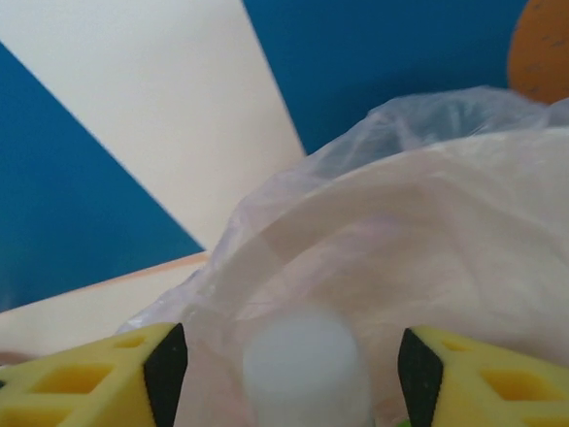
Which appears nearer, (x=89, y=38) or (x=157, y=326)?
(x=157, y=326)

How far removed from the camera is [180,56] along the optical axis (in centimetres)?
21.2

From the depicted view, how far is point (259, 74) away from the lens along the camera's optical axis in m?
0.227

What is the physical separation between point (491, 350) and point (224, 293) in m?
0.088

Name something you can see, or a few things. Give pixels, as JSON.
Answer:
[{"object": "white-capped bottle", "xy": [302, 385]}]

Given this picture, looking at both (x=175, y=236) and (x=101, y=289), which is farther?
(x=101, y=289)

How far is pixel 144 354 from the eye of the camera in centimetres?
7.4

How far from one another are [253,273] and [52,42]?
0.166 metres

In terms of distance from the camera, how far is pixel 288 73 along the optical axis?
0.229 m

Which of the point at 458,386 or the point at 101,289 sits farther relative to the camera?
the point at 101,289

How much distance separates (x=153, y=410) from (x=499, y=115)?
143 mm

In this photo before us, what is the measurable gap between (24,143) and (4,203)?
0.226ft

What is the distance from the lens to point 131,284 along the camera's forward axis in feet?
1.308

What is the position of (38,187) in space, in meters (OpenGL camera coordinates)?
(-0.178, 0.019, -0.275)

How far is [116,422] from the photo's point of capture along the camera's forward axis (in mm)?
61

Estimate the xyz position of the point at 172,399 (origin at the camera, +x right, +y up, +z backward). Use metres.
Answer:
(-0.026, -0.043, -0.088)

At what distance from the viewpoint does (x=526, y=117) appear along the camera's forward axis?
0.432 feet

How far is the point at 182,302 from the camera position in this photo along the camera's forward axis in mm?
131
